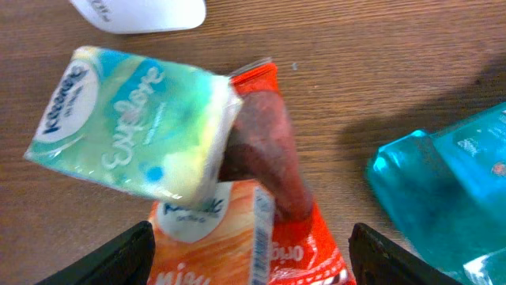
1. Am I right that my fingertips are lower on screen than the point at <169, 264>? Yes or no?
no
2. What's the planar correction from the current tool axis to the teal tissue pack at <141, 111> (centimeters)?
4.1 centimetres left and 4.2 centimetres up
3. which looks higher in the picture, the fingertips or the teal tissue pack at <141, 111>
the teal tissue pack at <141, 111>
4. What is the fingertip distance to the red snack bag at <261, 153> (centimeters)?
3.7 centimetres
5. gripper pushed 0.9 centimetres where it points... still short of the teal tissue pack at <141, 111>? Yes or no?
yes
